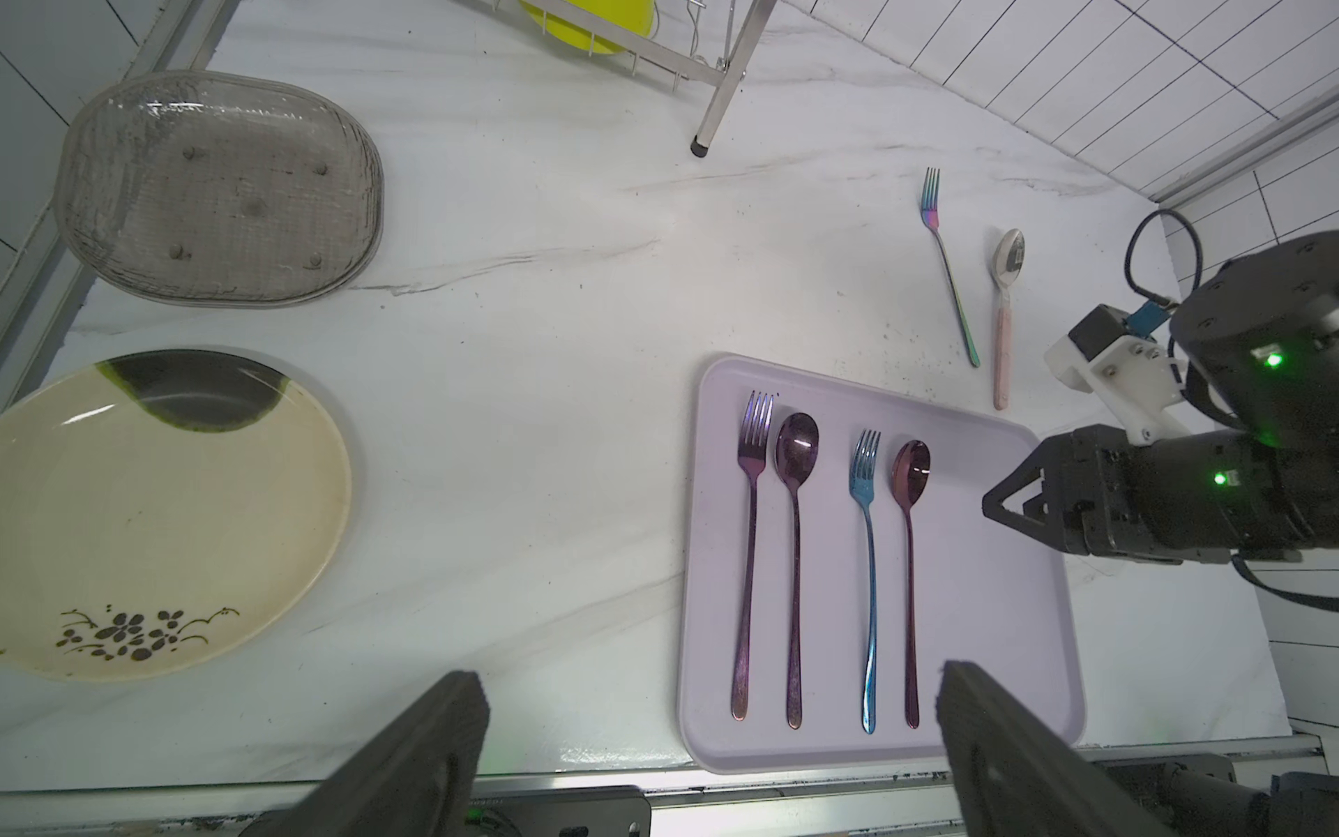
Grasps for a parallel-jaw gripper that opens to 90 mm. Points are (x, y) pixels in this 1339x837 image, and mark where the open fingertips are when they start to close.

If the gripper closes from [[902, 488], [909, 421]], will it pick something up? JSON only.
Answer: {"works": false, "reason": "finger_hits_object"}

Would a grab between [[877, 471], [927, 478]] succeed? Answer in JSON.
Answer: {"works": true}

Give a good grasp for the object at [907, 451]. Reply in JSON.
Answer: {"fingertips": [[868, 458], [933, 468]]}

